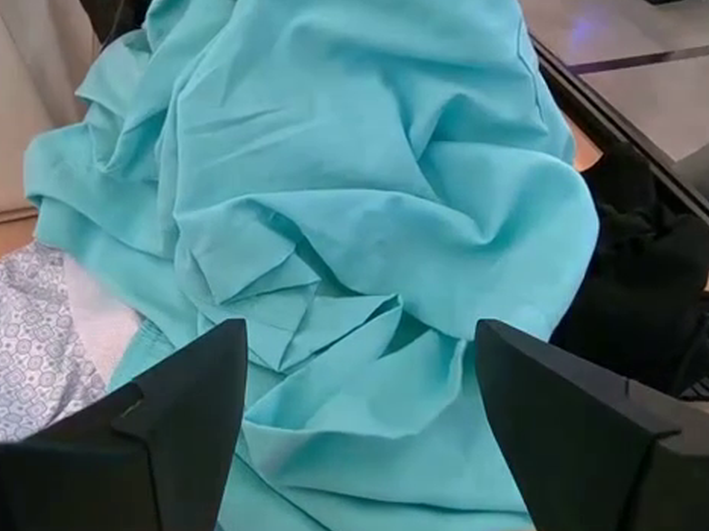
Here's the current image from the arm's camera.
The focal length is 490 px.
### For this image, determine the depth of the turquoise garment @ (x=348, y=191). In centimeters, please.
~21.7 centimeters.

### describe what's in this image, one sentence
A crumpled turquoise cloth fills most of the view in front of two black gripper jaws, with a patterned light fabric at the left and black fabric at the right.

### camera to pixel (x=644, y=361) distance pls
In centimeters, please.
~27.6 centimeters.

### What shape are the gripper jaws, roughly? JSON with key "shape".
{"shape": "angular wedges"}

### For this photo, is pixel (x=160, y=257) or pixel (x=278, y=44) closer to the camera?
Pixel (x=278, y=44).

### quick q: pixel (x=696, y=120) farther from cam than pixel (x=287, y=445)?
Yes.

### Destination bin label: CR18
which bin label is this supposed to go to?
CR18

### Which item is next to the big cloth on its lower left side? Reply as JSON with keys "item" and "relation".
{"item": "light fabric with a small repeating pattern", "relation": "next to the big cloth, on its lower left"}

